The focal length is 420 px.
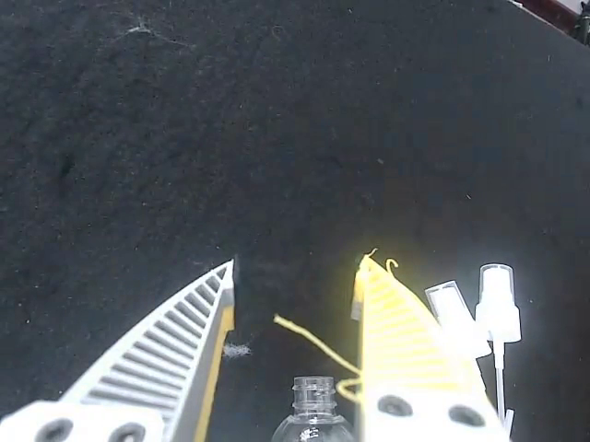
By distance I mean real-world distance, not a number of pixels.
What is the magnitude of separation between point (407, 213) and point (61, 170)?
0.636 ft

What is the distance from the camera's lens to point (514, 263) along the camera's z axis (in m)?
0.264

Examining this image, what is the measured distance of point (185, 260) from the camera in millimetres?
213

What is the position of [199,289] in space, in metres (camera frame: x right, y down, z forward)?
(-0.024, 0.021, 0.118)

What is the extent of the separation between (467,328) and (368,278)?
125 mm

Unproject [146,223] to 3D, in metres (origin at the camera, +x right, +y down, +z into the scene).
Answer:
(-0.071, 0.004, 0.214)

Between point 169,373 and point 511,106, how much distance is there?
0.314m

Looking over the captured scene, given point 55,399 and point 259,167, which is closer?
point 55,399

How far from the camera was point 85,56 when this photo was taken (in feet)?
0.772

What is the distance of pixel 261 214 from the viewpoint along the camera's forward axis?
0.759 feet

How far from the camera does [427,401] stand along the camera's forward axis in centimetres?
7.7

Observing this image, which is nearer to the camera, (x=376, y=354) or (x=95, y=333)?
(x=376, y=354)

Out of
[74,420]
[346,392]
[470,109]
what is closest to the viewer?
[74,420]

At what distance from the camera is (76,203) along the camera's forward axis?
20.9 centimetres

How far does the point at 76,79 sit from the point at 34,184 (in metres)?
0.064

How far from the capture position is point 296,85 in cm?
26.6

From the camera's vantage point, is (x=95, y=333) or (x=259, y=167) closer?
(x=95, y=333)

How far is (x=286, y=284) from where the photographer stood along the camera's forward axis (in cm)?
22.2

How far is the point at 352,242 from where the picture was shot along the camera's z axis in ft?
0.788

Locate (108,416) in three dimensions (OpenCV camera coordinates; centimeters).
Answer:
(-3.0, 3.4, 7.1)

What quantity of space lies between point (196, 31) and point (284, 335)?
0.189 metres

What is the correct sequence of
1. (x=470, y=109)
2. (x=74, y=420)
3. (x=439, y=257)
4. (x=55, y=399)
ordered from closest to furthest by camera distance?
(x=74, y=420) → (x=55, y=399) → (x=439, y=257) → (x=470, y=109)

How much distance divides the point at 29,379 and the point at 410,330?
166 mm
